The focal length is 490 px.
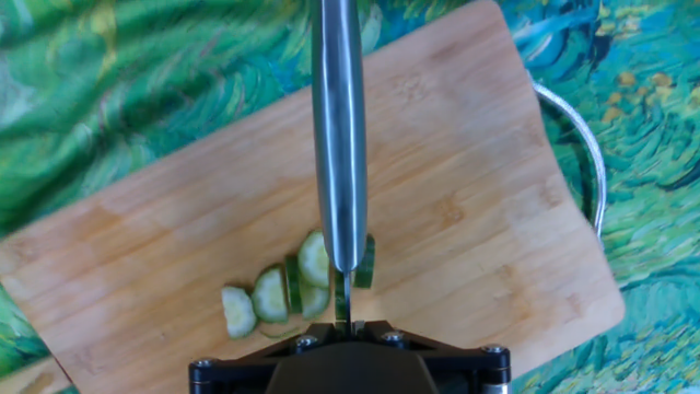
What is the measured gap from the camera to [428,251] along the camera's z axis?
1.035 feet

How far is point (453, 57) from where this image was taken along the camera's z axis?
0.30 meters

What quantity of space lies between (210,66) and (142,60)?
3.9 centimetres

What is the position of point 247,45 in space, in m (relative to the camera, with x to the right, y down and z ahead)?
(-0.064, -0.095, 0.298)

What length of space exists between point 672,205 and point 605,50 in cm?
11.6

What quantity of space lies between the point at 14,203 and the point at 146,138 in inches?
3.36

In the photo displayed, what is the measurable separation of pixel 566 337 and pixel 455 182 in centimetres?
13.3

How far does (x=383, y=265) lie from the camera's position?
0.32 meters

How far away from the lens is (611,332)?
0.35 m

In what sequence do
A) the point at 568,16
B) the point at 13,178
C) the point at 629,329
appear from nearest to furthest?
the point at 13,178
the point at 568,16
the point at 629,329

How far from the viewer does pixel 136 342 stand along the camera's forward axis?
30.8 centimetres

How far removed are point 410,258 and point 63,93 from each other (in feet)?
0.76

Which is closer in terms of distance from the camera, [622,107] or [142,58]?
[142,58]

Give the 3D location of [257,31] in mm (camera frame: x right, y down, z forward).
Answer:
(-58, -103, 297)

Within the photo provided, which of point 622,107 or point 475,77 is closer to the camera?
point 475,77

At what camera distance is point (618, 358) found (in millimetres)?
356

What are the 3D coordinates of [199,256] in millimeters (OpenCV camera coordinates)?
(-94, 32, 303)

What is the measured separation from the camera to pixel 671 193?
1.106 feet

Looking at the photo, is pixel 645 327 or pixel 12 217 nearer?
pixel 12 217

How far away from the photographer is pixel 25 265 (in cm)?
29.5

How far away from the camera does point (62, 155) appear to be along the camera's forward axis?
29.1cm

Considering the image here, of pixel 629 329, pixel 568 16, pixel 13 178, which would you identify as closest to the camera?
pixel 13 178

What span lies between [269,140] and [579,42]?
0.669 ft
